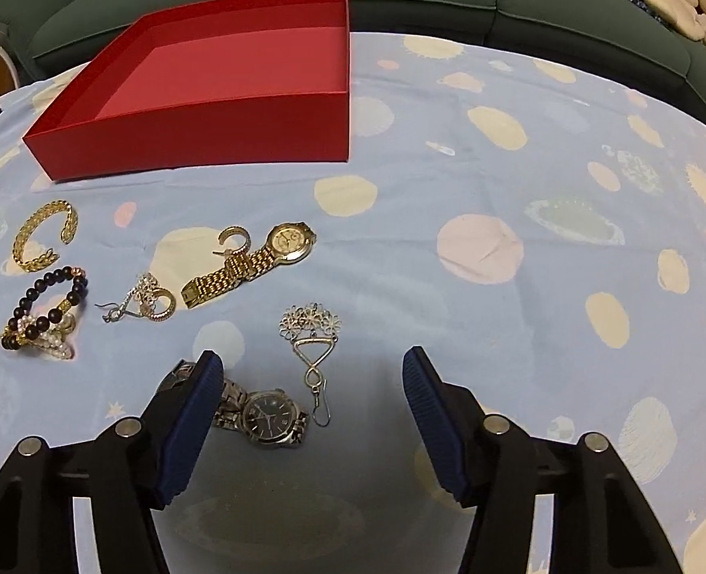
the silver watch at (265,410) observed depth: 13.9 centimeters
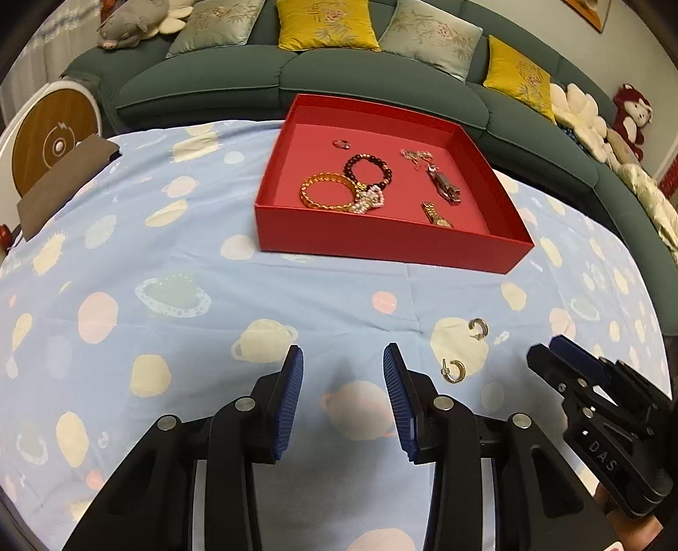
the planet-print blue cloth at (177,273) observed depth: 18.9 centimeters
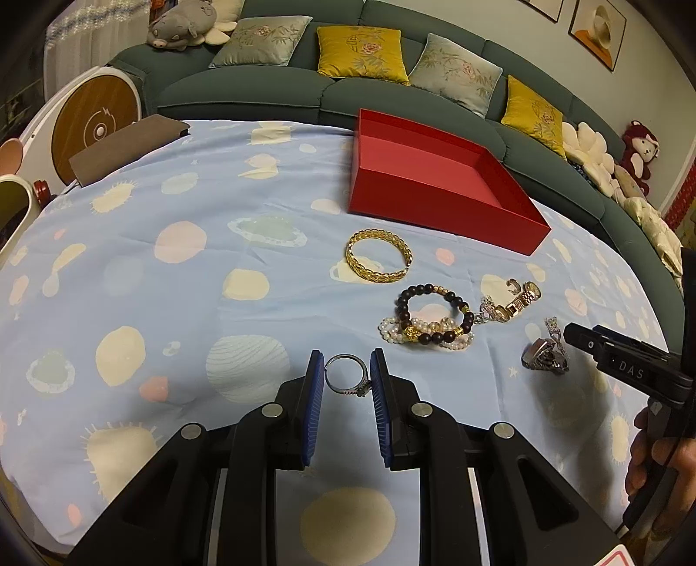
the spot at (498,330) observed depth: 20.5 centimeters
